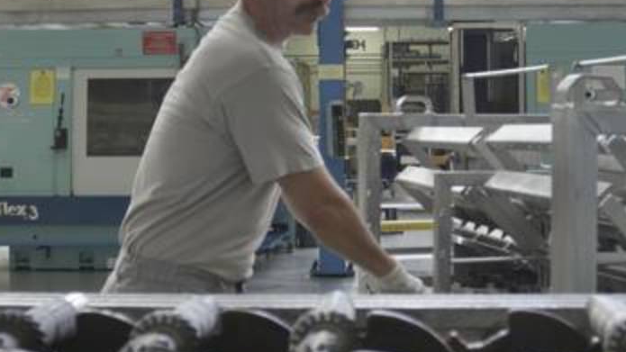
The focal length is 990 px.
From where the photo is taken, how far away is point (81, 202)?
7.08m

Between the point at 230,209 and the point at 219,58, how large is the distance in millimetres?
283

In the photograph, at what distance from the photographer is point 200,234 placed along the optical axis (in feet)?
6.15

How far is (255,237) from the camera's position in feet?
6.28

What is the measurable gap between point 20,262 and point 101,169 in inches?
42.9

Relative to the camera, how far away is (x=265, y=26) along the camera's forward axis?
6.27ft

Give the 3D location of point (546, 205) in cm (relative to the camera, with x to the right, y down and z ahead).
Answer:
(86, 11, 363)

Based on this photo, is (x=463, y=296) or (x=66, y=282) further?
(x=66, y=282)

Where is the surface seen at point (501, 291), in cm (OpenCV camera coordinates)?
(82, 50, 427)

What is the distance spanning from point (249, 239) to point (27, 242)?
565 cm

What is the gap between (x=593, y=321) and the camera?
115 centimetres

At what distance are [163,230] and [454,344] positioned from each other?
808 millimetres

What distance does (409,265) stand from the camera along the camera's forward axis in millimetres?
4977

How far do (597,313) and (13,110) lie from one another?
6530 mm

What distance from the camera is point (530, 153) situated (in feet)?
16.3

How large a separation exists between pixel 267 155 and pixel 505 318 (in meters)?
0.63

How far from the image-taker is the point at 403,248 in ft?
20.4

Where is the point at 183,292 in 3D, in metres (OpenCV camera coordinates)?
(-0.24, 0.22, 1.86)

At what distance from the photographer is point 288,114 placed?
180 cm

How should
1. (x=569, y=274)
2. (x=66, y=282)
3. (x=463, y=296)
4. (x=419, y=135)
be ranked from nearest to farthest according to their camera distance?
(x=463, y=296)
(x=569, y=274)
(x=419, y=135)
(x=66, y=282)

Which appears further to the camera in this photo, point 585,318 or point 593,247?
point 593,247

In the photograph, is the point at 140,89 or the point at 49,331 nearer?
the point at 49,331

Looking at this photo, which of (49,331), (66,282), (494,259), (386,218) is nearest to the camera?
(49,331)
